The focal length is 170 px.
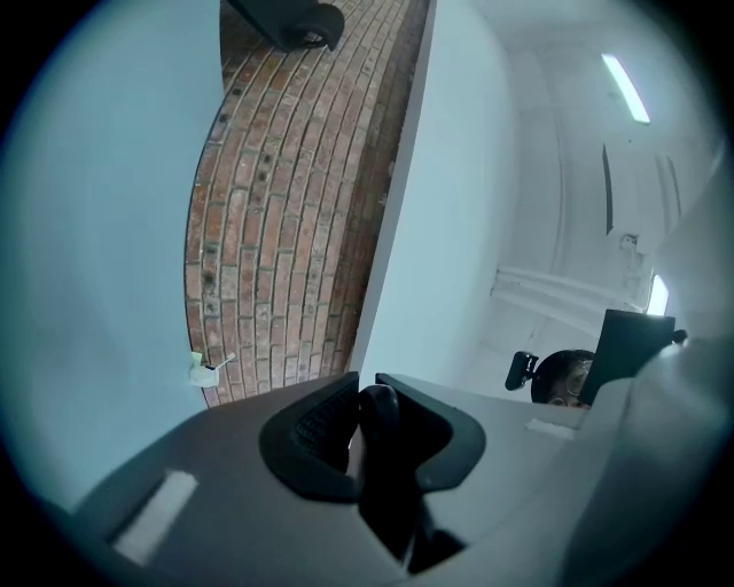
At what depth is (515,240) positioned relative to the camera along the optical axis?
1398 mm

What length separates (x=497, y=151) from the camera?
0.905 metres

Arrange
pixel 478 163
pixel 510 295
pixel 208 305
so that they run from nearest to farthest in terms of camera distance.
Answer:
pixel 208 305, pixel 478 163, pixel 510 295

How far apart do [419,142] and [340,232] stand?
0.494m

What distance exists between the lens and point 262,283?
0.549m

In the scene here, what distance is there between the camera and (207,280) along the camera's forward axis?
17.36 inches

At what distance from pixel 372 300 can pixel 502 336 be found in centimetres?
173.0

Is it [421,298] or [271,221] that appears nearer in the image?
[271,221]

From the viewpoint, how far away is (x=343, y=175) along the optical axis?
1.917 ft

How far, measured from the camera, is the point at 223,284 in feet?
1.559

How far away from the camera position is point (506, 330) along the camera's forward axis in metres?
1.533

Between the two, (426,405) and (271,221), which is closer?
(426,405)

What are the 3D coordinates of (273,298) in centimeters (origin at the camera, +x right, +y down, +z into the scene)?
(-33.6, 2.7, 58.7)

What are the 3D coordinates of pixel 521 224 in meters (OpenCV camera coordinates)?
(1.577, -0.686, 1.352)

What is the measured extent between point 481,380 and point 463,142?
2.275 meters

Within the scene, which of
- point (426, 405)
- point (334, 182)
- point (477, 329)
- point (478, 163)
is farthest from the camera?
point (477, 329)

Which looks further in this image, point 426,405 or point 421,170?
point 421,170

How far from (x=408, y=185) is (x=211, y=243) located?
711mm

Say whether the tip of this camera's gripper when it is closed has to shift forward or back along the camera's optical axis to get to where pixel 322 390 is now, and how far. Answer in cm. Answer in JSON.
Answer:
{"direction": "back", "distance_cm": 3.0}

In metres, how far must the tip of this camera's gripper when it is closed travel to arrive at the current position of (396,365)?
0.879

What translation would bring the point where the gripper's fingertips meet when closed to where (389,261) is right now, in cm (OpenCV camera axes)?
(8.1, -16.6, 54.3)

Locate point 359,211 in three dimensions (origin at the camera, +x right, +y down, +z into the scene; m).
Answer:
(-0.027, -0.325, 0.668)

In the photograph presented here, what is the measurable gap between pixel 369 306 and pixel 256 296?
44.2cm

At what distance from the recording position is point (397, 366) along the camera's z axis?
90.8cm

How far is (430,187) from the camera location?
25.82 inches

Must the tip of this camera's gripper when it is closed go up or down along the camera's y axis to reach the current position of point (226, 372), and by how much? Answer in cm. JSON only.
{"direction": "down", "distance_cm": 26.9}

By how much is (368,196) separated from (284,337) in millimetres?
674
